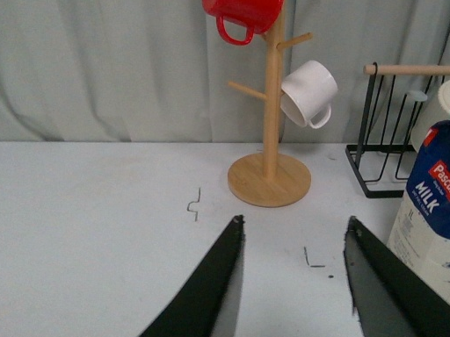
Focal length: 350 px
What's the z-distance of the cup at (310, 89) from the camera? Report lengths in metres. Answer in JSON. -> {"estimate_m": 0.47}
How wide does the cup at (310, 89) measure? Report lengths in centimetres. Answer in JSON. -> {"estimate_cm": 9}
